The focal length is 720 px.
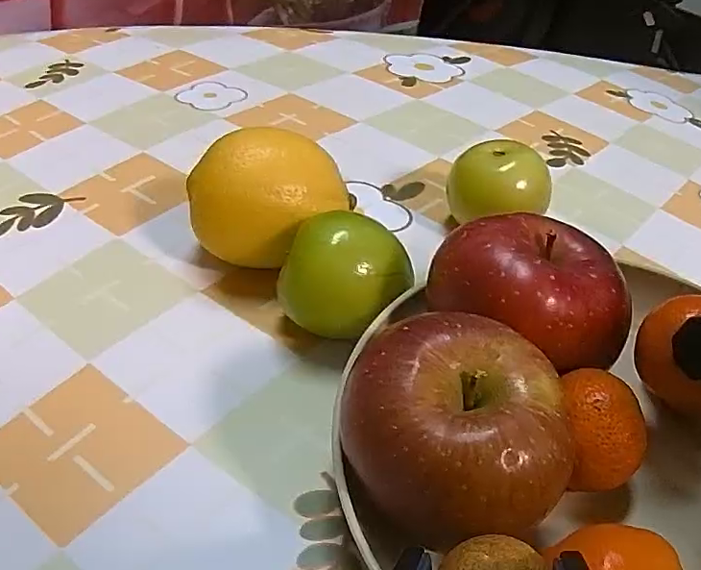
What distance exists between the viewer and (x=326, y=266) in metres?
0.250

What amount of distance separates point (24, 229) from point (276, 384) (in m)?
0.157

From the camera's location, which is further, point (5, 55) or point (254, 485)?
point (5, 55)

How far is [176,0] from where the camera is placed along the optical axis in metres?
0.992

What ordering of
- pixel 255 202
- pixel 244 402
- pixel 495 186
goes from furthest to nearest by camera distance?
pixel 495 186, pixel 255 202, pixel 244 402

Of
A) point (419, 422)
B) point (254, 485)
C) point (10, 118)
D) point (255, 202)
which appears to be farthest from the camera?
point (10, 118)

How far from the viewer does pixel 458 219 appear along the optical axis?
0.330 m

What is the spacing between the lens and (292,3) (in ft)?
3.854

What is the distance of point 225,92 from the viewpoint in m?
0.439

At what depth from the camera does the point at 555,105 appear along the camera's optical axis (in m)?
0.478

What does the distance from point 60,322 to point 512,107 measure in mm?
323

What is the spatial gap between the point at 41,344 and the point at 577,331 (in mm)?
195

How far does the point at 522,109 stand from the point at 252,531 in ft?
1.156

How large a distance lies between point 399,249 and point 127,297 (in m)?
0.112

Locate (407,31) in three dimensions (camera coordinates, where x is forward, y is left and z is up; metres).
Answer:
(1.447, -0.102, 0.535)

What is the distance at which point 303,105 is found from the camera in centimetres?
43.3

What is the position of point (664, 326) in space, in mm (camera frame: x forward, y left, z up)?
(206, -96, -11)

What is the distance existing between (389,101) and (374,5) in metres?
0.973

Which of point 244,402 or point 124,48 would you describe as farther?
point 124,48

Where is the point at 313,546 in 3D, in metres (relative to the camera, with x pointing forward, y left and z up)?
(0.203, 0.013, -0.076)

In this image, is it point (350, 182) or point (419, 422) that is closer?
point (419, 422)

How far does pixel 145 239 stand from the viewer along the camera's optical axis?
1.029ft

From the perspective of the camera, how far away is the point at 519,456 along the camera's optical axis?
0.167 metres
